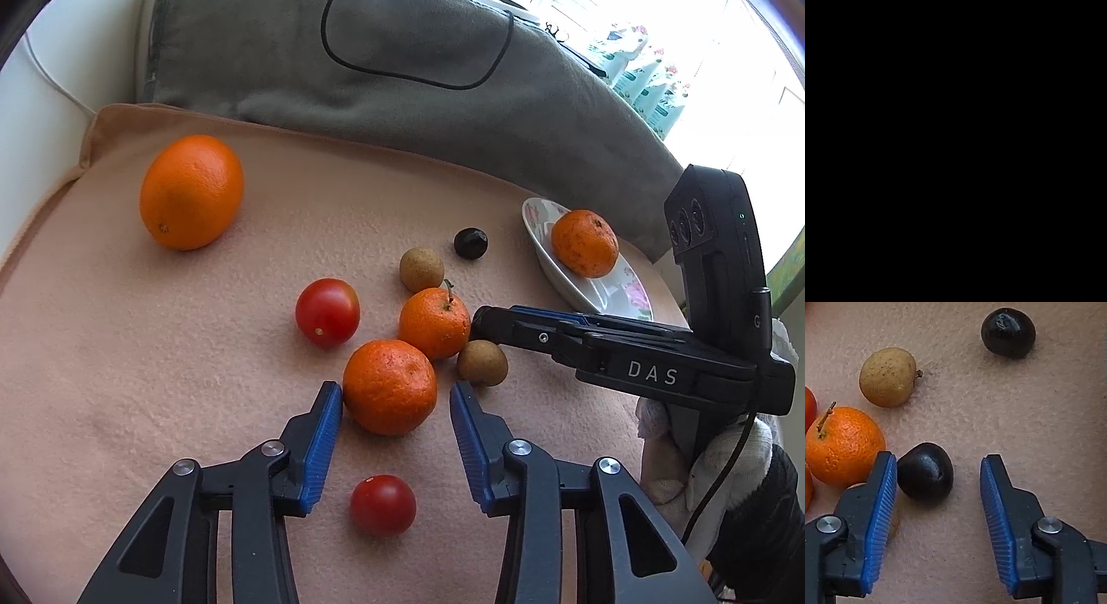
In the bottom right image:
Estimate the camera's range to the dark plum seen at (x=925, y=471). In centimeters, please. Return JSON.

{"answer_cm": 12.5}

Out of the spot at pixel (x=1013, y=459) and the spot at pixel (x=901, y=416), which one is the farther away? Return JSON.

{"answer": "spot at pixel (x=901, y=416)"}

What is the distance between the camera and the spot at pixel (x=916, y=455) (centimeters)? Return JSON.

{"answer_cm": 12.7}

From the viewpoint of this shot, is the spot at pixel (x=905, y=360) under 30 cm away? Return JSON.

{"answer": true}

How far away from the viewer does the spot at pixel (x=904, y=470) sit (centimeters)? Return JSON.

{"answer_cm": 12.7}

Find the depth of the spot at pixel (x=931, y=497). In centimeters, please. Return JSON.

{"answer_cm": 12.9}

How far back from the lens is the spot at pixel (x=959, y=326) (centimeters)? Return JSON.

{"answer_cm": 16.4}

